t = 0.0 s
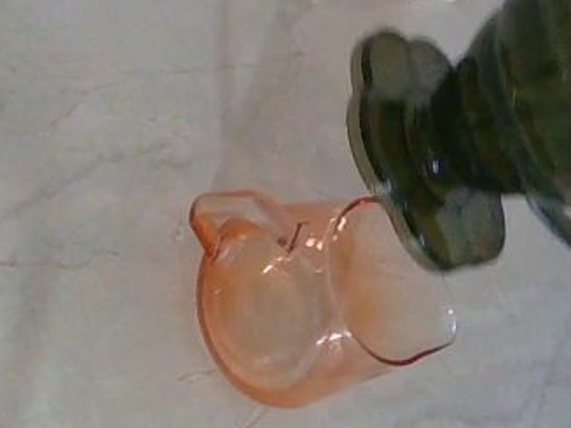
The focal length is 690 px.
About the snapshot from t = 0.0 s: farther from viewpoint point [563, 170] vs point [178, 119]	point [178, 119]
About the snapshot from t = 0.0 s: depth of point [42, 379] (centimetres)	27.6
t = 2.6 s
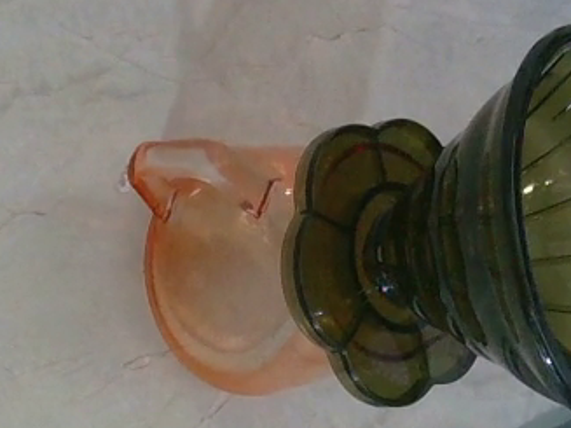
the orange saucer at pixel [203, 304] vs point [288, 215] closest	point [288, 215]
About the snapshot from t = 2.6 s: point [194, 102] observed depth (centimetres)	30.2
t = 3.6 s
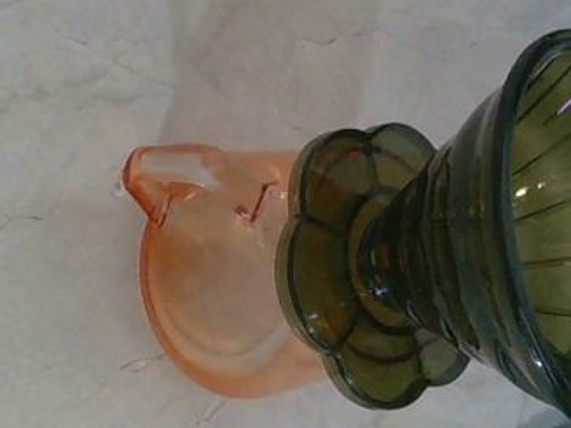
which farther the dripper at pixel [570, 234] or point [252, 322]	point [252, 322]
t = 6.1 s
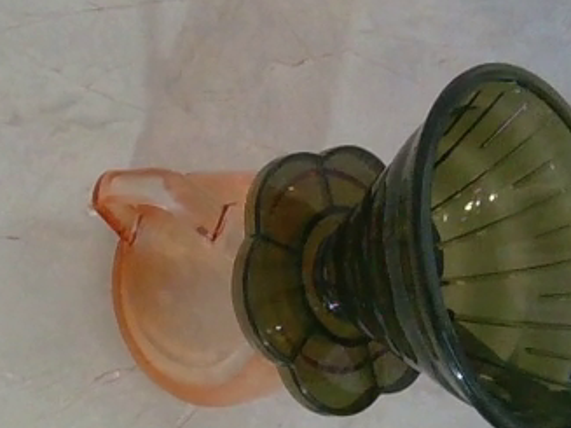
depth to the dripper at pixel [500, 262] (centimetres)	24.6
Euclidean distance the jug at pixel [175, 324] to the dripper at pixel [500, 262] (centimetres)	13.1
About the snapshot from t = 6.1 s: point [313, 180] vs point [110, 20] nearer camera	point [313, 180]
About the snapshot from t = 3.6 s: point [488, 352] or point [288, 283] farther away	point [288, 283]
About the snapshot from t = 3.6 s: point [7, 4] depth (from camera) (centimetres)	25.2
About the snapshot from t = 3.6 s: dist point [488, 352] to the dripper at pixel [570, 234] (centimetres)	8.0
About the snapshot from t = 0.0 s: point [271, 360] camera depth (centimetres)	34.1
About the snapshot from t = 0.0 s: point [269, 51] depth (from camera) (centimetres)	42.2
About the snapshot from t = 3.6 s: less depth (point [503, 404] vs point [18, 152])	point [18, 152]
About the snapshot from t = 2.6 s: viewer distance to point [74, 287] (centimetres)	24.9
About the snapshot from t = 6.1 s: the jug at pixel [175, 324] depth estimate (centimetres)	28.8
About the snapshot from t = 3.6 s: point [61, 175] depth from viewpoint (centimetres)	25.6
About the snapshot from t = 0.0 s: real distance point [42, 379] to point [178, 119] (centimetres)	15.2
